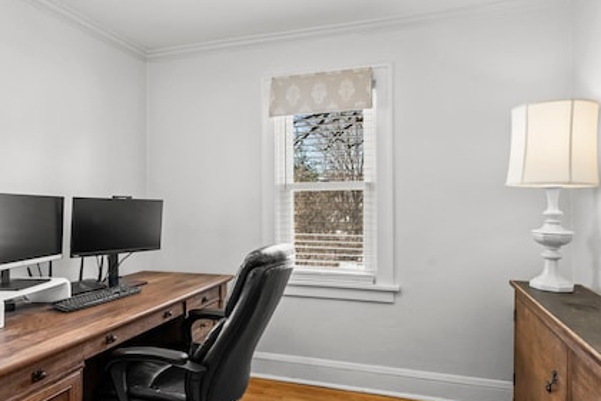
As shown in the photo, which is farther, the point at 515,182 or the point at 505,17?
the point at 505,17

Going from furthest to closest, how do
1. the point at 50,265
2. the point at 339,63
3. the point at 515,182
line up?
the point at 339,63, the point at 50,265, the point at 515,182

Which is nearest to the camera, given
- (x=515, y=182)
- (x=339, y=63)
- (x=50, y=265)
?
(x=515, y=182)

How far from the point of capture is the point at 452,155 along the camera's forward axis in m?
2.63

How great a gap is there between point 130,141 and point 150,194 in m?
0.44

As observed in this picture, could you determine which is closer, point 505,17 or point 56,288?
point 56,288

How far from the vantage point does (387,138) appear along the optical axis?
276 cm

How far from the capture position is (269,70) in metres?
3.04

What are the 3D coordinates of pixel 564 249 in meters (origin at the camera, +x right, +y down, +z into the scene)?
(1.58, 0.30, 2.45)

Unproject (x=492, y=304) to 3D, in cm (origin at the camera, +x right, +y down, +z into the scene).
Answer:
(120, 65, 255)

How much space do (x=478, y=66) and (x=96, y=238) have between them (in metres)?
2.50

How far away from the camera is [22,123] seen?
2338 mm

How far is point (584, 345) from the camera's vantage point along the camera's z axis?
1259 millimetres

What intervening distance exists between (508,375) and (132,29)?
11.0ft

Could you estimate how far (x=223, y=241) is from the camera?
315 centimetres

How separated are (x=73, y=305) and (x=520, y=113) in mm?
2296

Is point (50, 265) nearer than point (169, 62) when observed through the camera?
Yes

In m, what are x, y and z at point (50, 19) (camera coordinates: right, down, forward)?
(-1.48, -1.07, 2.53)

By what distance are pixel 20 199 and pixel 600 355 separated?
238 centimetres

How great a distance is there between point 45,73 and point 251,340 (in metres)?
1.99

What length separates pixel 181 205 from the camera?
326 centimetres

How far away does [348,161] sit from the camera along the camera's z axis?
2.89 m

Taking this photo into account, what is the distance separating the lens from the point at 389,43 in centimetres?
276
